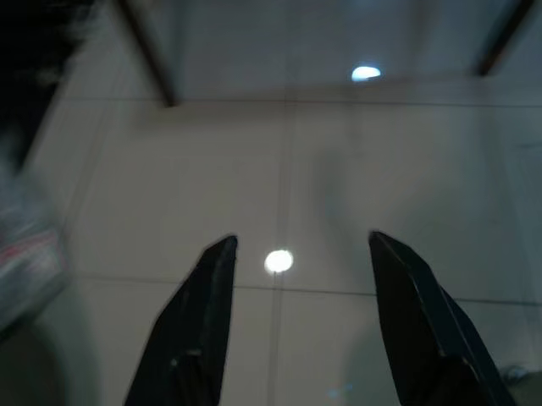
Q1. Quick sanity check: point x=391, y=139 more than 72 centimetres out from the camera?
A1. Yes

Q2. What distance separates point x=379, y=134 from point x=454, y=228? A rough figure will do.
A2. 31 centimetres

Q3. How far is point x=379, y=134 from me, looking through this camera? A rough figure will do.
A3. 95 centimetres

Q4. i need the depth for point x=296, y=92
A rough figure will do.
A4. 102 centimetres

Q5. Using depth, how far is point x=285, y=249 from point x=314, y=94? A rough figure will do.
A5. 47 centimetres

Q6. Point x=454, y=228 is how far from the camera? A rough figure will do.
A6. 86 centimetres

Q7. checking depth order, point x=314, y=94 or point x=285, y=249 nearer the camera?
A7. Point x=285, y=249

